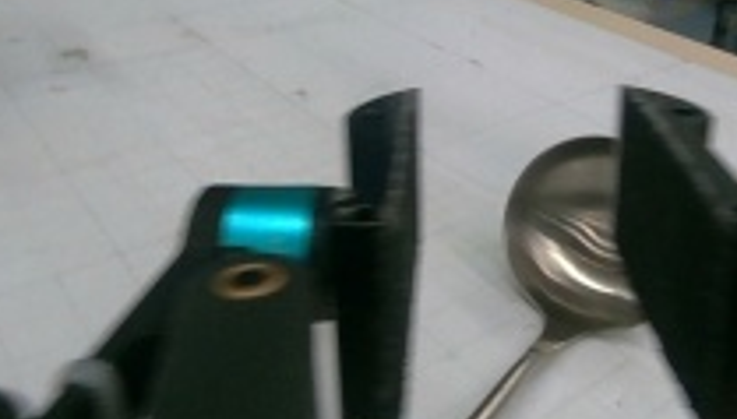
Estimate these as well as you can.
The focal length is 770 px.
The straight-line distance between the spot at <453, 167> and the bowl at <569, 234> is 10.8 cm.
From where the picture was taken, the spot at <453, 167> is about 37.2 cm away.
From the spot at <573, 322> to the spot at <439, 5> it is 38.0 cm.
Of the bowl at <569, 234> and the spot at <128, 360>, the lower depth value goes to the spot at <128, 360>.
